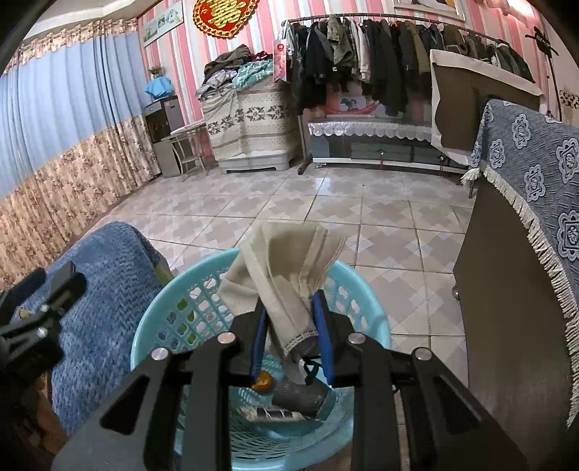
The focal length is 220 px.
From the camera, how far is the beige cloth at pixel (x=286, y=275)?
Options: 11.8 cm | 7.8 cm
11.8 cm

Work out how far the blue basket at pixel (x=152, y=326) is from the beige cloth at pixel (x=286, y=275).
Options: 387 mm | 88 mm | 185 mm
185 mm

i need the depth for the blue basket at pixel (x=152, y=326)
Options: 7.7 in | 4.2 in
7.7 in

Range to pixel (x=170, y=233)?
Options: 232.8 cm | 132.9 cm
132.9 cm

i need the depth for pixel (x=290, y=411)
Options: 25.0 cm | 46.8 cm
25.0 cm

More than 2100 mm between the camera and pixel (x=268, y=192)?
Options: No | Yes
No

